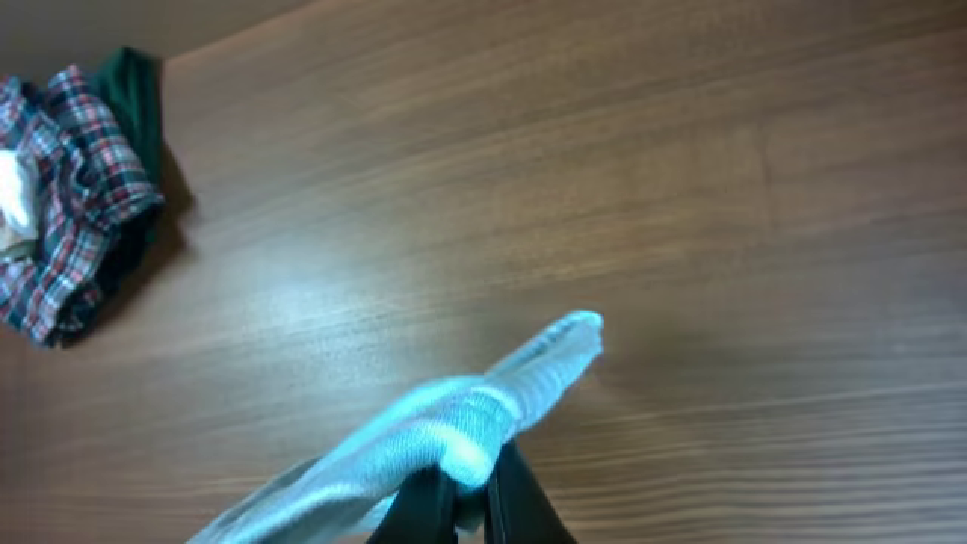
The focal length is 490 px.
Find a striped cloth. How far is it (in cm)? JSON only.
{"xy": [98, 191], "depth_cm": 50.9}
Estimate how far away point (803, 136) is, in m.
0.392
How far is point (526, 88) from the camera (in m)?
0.471
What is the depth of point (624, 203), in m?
0.423
